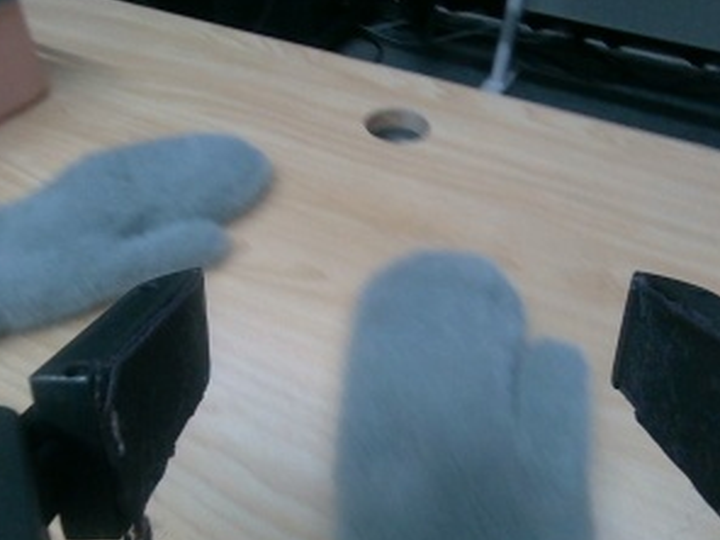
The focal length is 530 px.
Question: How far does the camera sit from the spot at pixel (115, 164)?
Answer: Roughly 309 mm.

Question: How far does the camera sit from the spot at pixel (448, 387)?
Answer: Roughly 212 mm.

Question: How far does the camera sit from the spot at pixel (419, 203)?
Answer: Roughly 344 mm.

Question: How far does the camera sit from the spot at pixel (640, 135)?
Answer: Roughly 409 mm.

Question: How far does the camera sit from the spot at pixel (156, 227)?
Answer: Roughly 290 mm.

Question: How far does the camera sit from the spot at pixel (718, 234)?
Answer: Roughly 331 mm.

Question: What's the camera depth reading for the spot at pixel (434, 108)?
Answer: Depth: 430 mm.

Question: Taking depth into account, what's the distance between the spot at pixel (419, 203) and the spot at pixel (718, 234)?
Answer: It comes to 189 mm.

